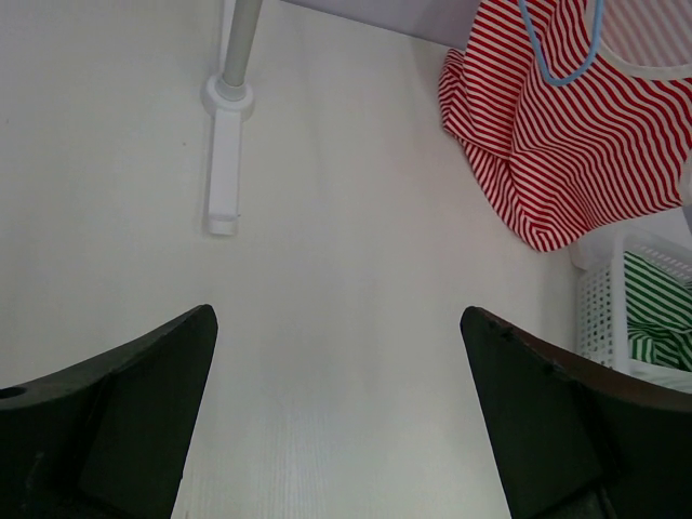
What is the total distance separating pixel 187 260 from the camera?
43.6 centimetres

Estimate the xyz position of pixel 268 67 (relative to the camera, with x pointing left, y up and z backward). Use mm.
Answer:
(106, 262, -561)

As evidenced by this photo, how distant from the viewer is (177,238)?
0.441 meters

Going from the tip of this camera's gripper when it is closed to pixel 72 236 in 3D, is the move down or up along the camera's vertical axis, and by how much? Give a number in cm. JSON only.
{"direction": "up", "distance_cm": 4.6}

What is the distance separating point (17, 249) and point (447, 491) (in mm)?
486

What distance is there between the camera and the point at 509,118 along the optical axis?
574 mm

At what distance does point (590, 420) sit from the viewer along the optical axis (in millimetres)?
73

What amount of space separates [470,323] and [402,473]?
348 millimetres

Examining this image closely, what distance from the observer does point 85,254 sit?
0.406m

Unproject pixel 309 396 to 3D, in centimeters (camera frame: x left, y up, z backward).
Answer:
(3.8, -13.5, -42.8)

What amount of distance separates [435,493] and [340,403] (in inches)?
5.38

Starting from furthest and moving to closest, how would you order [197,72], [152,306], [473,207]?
1. [473,207]
2. [197,72]
3. [152,306]

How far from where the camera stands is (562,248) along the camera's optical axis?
0.624 metres

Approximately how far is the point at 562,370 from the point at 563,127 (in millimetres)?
505

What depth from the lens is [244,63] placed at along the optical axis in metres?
0.459

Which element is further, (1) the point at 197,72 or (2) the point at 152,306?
(1) the point at 197,72

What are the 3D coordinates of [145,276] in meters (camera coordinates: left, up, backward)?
(0.201, -0.013, -0.417)

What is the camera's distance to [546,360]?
94 mm

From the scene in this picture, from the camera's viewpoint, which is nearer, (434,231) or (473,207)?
(434,231)

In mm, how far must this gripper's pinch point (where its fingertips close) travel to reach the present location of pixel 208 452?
305

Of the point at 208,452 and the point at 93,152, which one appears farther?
the point at 93,152

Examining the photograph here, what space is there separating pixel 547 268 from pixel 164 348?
23.38 inches

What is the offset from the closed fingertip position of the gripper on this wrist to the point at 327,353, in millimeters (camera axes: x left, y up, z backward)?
(20, -76, -301)

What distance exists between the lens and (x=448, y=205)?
0.579 metres

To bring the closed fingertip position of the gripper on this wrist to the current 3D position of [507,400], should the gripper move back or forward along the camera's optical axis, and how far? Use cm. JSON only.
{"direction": "back", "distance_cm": 3.9}

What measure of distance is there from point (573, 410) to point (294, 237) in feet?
1.388

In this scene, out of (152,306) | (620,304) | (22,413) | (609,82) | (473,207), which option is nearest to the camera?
(22,413)
